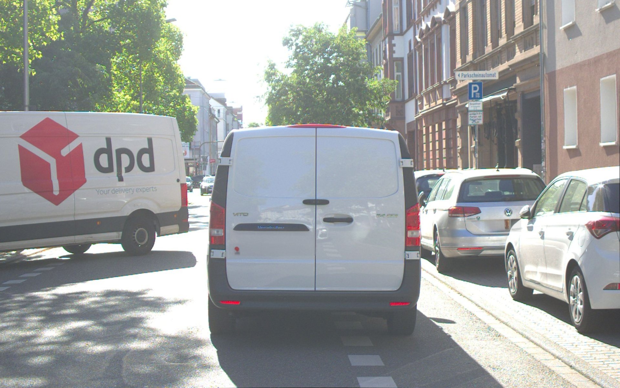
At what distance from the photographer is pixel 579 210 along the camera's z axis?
1075cm

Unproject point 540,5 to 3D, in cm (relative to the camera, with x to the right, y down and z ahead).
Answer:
(635, -499, 3016)

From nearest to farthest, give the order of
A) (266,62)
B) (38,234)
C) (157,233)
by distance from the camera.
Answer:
1. (38,234)
2. (157,233)
3. (266,62)

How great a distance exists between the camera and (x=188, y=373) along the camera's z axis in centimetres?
835

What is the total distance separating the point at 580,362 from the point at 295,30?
133 feet

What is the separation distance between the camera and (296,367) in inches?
337

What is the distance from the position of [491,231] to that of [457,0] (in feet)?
99.9

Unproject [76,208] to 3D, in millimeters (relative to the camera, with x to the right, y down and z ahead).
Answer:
(-3855, 309, 18440)

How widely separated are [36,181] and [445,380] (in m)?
11.3

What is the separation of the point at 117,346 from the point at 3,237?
8.28 meters

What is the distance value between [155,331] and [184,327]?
420 mm

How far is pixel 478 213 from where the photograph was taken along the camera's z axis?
1528 centimetres

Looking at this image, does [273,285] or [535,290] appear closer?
[273,285]

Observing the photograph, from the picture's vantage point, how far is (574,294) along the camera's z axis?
1032 cm

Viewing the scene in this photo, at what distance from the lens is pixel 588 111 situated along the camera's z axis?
25021 millimetres

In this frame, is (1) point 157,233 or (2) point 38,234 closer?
(2) point 38,234

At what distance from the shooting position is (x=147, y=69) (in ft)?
171

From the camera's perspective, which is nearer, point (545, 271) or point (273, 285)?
point (273, 285)

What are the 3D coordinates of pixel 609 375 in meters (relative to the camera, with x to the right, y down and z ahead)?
(2.25, 1.38, 8.26)

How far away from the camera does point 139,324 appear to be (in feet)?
35.9

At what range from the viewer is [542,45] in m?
29.4

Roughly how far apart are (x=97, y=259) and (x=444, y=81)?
96.6ft

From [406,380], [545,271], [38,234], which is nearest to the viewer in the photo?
[406,380]
